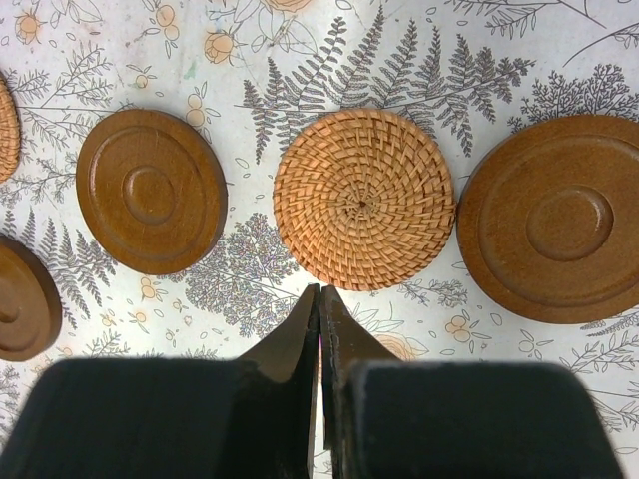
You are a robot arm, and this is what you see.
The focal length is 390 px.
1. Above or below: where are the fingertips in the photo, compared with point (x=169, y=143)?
below
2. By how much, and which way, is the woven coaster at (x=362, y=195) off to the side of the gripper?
right 2.3 cm
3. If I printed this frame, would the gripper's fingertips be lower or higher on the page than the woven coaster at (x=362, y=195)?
lower
